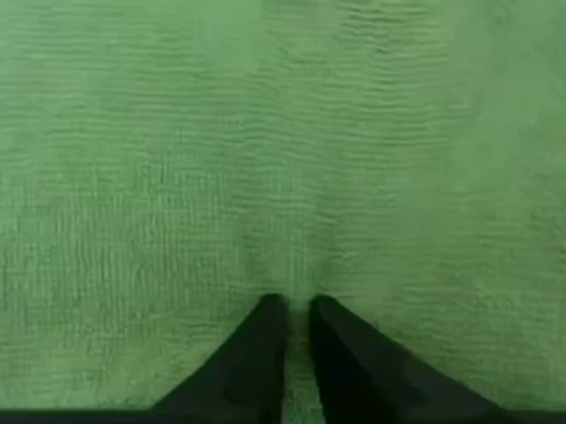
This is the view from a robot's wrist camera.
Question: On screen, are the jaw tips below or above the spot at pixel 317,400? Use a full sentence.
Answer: The jaw tips appear above the spot at pixel 317,400 in the photo.

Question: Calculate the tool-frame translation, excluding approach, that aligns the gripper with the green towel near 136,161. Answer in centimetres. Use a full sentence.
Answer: To line the gripper up with the green towel near 136,161 in its own frame, it should move 4.1 centimetres left and 3.8 centimetres up.

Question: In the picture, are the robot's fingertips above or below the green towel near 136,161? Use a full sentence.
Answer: The robot's fingertips appear below the green towel near 136,161 in the picture.

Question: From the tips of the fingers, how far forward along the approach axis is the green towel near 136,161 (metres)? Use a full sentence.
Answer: In the gripper's forward direction, the gap from the tips to the green towel near 136,161 measures 0.006 metres.

